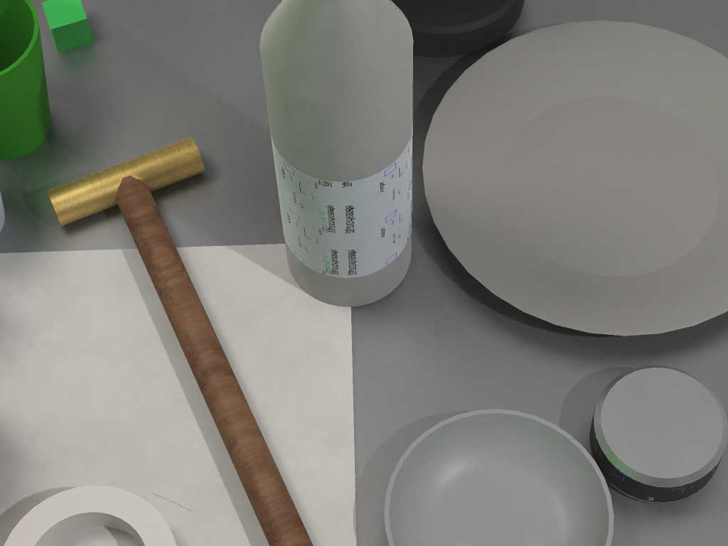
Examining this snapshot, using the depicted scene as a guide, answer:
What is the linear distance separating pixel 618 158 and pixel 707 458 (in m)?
0.25

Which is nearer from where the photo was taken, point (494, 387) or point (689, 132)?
point (494, 387)

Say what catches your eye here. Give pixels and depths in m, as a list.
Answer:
- block (67,23): 1.135 m
- hammer (189,319): 1.005 m

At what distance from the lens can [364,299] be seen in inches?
40.58

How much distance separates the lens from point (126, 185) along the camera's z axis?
41.77 inches

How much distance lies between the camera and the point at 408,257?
103.7 centimetres

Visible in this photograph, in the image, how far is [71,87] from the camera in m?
1.14

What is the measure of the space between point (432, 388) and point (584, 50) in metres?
0.30

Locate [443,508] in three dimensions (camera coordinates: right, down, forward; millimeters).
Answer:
(51, 151, 957)

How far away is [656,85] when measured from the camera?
1117 millimetres

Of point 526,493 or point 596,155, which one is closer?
point 526,493

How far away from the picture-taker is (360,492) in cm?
96.8

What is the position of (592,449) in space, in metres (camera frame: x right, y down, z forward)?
(0.148, 0.114, 0.968)

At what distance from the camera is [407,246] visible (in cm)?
102.2

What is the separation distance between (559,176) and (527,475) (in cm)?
23.5

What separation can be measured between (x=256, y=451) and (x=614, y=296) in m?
0.27

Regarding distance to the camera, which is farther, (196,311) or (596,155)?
(596,155)

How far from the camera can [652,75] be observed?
1.12m
